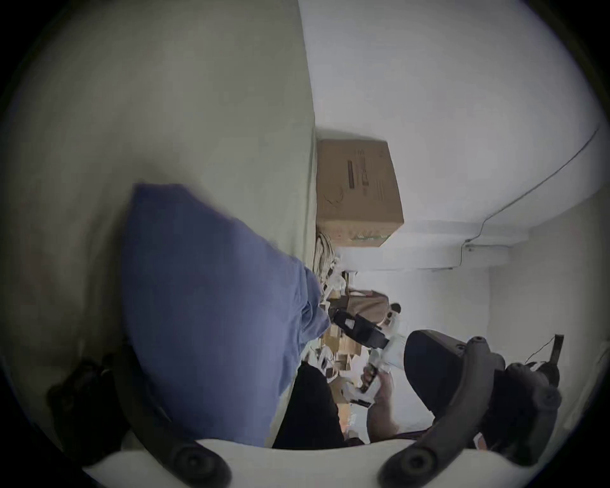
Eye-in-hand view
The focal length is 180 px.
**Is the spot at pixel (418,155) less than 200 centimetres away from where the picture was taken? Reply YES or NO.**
YES

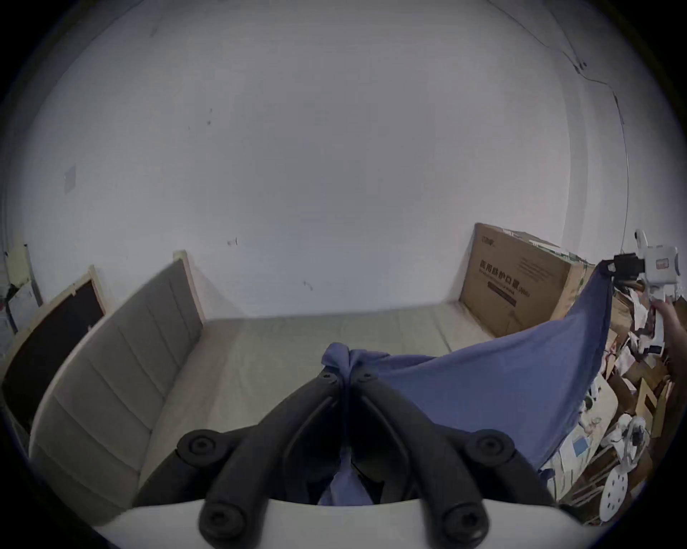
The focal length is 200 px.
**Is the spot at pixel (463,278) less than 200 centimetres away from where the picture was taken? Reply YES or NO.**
YES

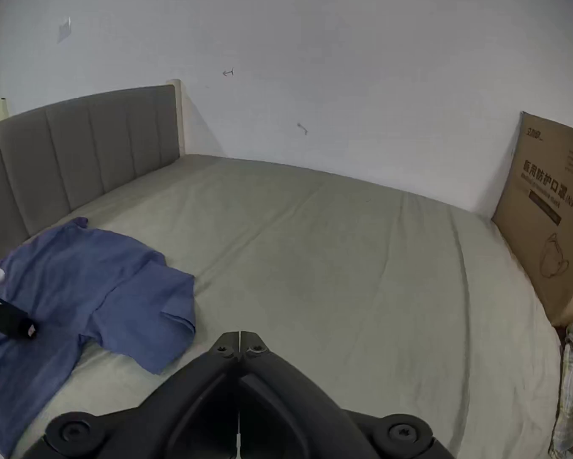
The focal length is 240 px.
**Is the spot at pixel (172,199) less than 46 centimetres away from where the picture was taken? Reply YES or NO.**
NO

